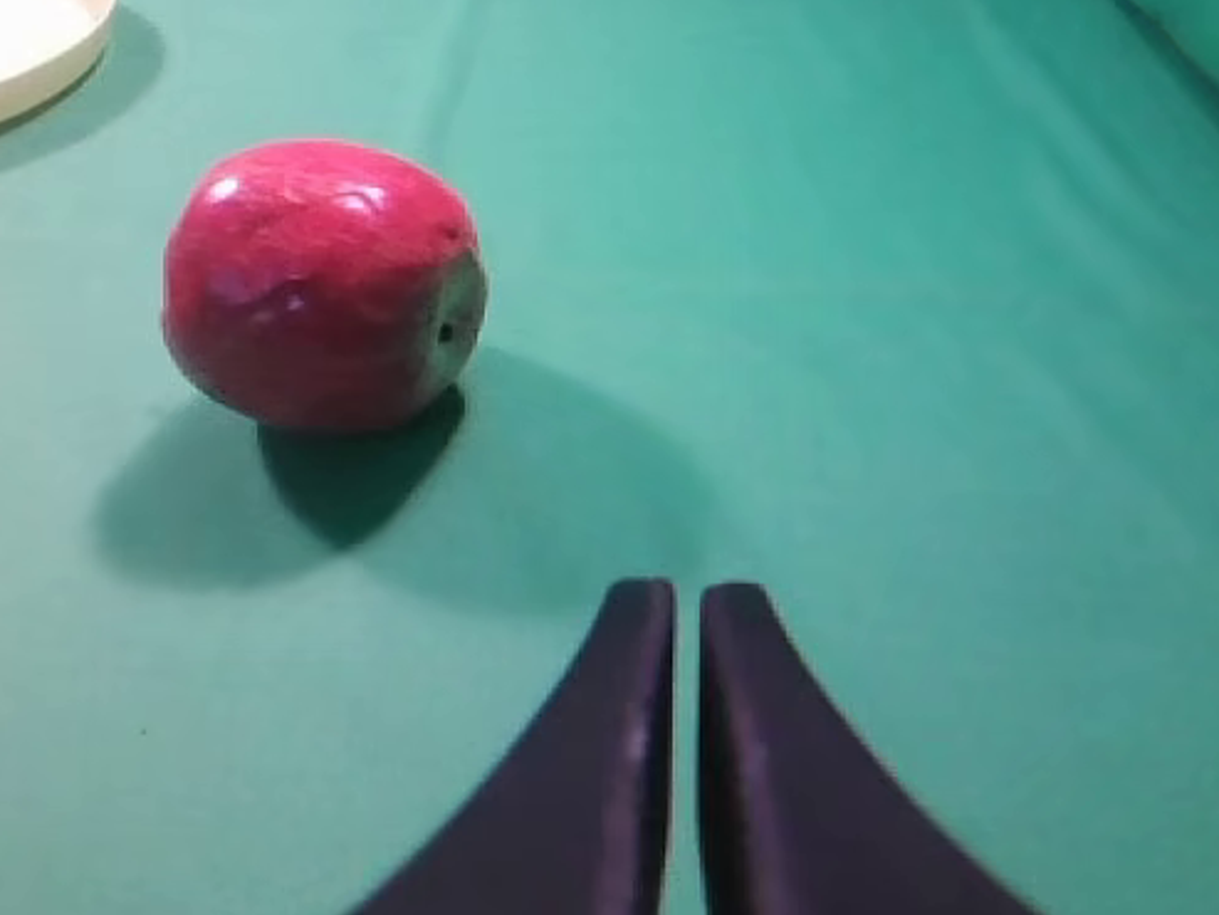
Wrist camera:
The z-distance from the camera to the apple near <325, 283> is 29 centimeters.
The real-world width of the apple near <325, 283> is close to 8 centimeters.
